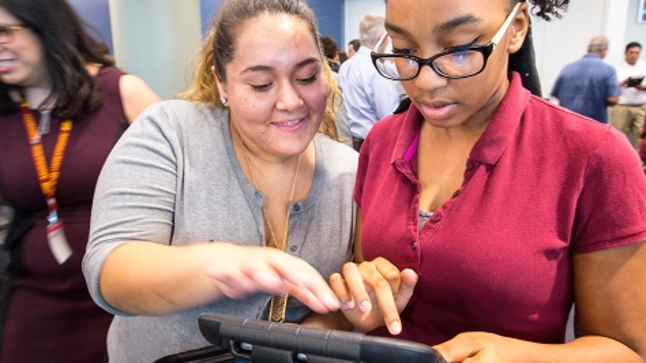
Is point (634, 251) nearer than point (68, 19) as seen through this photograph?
Yes

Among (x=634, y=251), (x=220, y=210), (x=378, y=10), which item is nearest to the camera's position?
(x=634, y=251)

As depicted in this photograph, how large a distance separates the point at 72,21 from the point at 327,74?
857mm

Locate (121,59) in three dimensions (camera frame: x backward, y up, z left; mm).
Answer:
(-3174, 863, 1411)

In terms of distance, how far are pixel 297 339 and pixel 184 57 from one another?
3004mm

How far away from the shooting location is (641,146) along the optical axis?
3518 millimetres

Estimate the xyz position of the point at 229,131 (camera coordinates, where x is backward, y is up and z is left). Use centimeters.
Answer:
(-109, 12, 23)

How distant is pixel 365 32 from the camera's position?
11.8ft

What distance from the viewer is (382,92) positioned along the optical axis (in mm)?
3325

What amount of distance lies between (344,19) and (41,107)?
7.17 metres

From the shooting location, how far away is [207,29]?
1.17m

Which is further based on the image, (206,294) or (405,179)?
(405,179)

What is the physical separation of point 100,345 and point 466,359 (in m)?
1.12

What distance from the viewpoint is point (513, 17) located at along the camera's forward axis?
2.21 ft

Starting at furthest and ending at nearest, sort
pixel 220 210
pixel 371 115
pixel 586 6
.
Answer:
1. pixel 586 6
2. pixel 371 115
3. pixel 220 210

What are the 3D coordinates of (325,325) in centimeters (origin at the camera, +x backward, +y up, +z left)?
(-100, -32, -1)

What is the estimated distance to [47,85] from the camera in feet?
4.49

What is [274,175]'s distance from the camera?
1104 millimetres

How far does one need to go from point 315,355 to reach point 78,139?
1135mm

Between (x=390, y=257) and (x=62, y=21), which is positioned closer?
(x=390, y=257)

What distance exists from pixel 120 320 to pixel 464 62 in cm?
100

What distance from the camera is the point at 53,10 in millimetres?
1349

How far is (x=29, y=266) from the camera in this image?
1.28m
